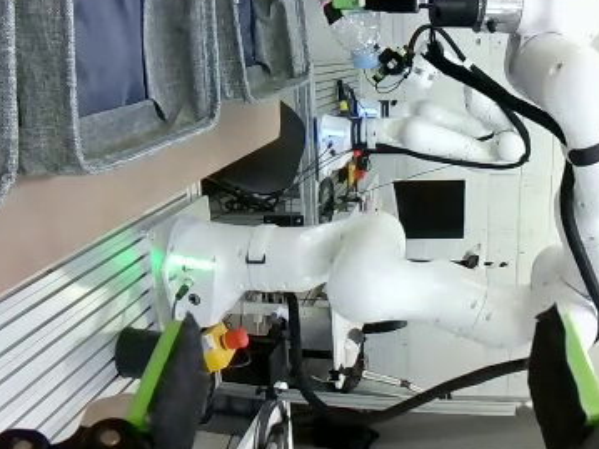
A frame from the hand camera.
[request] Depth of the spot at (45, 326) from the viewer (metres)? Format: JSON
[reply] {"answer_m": 0.72}
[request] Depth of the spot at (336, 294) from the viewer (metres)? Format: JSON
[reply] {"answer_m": 0.91}
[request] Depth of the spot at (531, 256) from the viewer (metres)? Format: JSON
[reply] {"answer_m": 3.49}
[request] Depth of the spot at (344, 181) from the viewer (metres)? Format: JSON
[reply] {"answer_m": 2.32}
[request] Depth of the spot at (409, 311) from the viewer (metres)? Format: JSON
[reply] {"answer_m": 0.89}
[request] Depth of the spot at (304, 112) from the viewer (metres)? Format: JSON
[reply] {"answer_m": 1.89}
